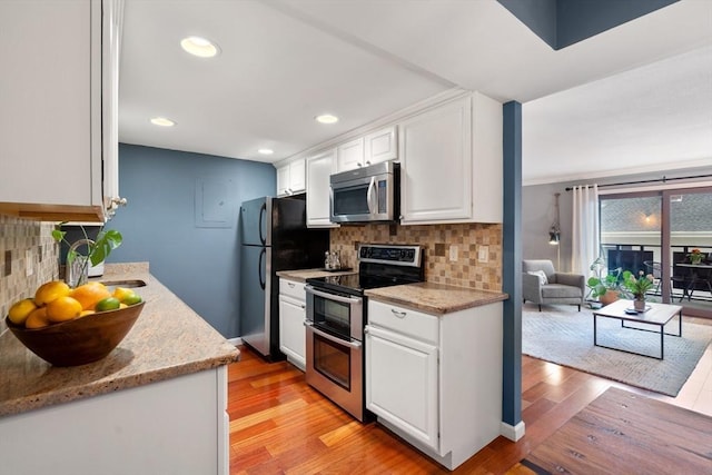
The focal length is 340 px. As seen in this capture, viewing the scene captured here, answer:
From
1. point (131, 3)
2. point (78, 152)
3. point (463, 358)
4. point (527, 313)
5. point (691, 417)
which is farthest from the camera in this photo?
point (527, 313)

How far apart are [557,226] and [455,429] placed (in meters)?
5.95

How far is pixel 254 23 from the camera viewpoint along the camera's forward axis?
1457 millimetres

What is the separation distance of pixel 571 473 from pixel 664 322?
2.73 metres

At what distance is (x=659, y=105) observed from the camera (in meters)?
2.93

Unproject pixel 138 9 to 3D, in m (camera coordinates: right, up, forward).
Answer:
(-0.87, 0.91, 1.35)

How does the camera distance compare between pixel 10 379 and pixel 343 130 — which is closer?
pixel 10 379

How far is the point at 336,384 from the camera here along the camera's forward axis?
2520 millimetres

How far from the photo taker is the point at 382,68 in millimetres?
1852

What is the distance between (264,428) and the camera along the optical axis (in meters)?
2.27

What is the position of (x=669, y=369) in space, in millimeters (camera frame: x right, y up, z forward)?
(2904, -1228, 3145)

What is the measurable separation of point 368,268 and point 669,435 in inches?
88.6

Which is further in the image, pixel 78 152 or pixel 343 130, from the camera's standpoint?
pixel 343 130

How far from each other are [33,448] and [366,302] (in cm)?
169

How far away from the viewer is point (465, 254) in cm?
238

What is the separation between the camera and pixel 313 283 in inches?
107

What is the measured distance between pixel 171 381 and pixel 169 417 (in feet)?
0.32

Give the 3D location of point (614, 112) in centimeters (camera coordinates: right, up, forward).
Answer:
(238, 114, 312)

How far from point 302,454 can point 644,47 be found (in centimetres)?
270

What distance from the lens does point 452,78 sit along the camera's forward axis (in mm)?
1833

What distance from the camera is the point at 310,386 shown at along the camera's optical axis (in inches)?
112

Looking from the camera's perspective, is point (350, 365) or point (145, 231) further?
point (145, 231)

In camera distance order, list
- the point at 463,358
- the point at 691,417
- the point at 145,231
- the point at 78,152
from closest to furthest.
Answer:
the point at 78,152 < the point at 463,358 < the point at 691,417 < the point at 145,231
